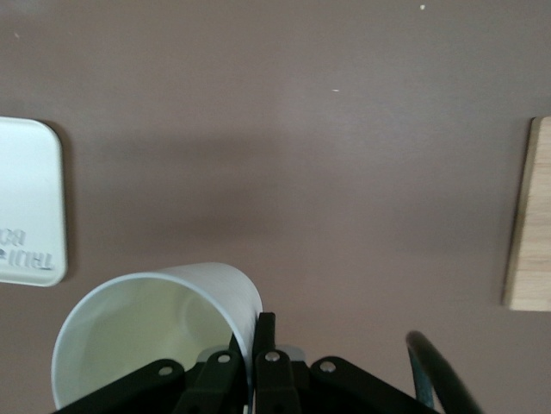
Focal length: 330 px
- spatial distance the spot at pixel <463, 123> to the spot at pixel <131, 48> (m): 0.400
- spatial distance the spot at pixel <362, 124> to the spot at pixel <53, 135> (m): 0.378
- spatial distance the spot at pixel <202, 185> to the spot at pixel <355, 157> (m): 0.192
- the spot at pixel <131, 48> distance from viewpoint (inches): 15.3
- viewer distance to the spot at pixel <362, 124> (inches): 15.5
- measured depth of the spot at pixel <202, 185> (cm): 41.9
